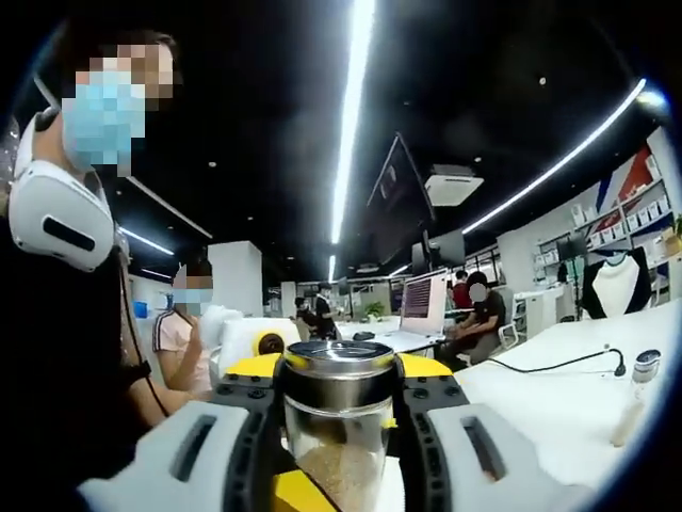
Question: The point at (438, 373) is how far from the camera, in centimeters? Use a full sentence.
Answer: The estimated depth of the point at (438, 373) from the camera is 7.8 centimetres.

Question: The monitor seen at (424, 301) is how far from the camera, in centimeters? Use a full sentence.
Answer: The estimated depth of the monitor seen at (424, 301) from the camera is 81.2 centimetres.

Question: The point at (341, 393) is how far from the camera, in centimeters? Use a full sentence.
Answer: The estimated depth of the point at (341, 393) from the camera is 7.6 centimetres.

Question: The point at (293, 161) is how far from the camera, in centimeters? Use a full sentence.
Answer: The estimated depth of the point at (293, 161) from the camera is 250.6 centimetres.

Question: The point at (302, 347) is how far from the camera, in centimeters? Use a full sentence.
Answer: The estimated depth of the point at (302, 347) from the camera is 9.9 centimetres.

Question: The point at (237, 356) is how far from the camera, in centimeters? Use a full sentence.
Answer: The estimated depth of the point at (237, 356) from the camera is 12.8 centimetres.

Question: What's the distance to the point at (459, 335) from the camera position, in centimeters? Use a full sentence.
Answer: In this image, the depth of the point at (459, 335) is roughly 179.7 centimetres.

